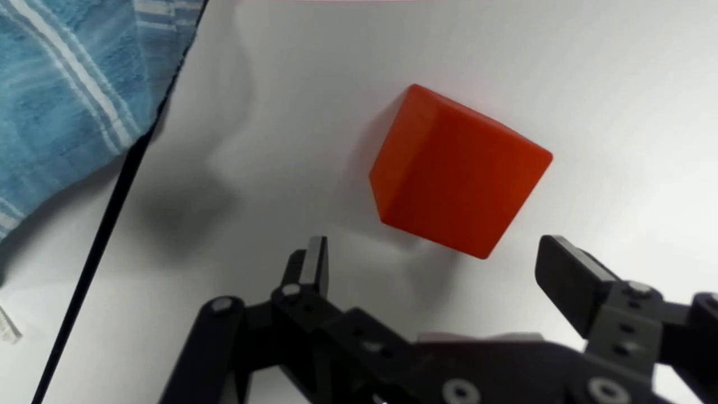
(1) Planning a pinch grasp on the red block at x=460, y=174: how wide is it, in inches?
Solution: 2.0 inches
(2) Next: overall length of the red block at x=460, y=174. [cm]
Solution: I'd put the red block at x=460, y=174 at 7.4 centimeters.
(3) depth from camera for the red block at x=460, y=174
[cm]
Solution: Maybe 14.0 centimeters.
